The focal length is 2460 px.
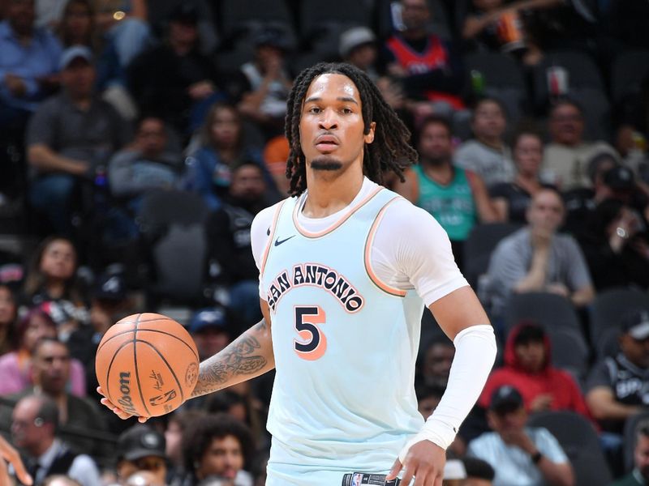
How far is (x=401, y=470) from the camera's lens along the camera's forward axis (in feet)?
22.1

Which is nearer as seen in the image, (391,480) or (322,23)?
(391,480)

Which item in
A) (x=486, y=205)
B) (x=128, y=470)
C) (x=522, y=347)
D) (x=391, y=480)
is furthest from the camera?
(x=486, y=205)

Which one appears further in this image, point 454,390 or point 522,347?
point 522,347

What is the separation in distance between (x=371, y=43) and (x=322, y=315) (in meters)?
13.9

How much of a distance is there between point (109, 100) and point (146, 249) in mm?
3129

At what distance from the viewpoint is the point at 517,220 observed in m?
19.7

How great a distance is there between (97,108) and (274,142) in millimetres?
1442

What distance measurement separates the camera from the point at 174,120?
21.0 metres

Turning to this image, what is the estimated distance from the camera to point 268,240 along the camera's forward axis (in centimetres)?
782

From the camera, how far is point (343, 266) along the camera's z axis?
23.9 feet

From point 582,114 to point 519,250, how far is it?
3961mm

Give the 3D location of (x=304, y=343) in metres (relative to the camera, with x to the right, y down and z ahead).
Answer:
(-0.06, 0.30, 7.36)

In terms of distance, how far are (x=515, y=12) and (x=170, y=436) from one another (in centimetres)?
1063

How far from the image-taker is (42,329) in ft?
51.0

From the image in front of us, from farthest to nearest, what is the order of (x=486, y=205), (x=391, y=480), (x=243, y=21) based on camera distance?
1. (x=243, y=21)
2. (x=486, y=205)
3. (x=391, y=480)

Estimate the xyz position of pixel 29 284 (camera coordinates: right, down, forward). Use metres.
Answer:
(-2.04, 0.29, 16.98)

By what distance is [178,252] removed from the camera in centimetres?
1808

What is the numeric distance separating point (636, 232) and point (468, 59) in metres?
4.46

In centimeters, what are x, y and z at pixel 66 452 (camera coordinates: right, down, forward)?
(-143, 116, 1360)

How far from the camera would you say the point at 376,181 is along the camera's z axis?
8.12 m

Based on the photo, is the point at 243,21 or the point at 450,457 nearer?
the point at 450,457

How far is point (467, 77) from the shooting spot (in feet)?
75.0
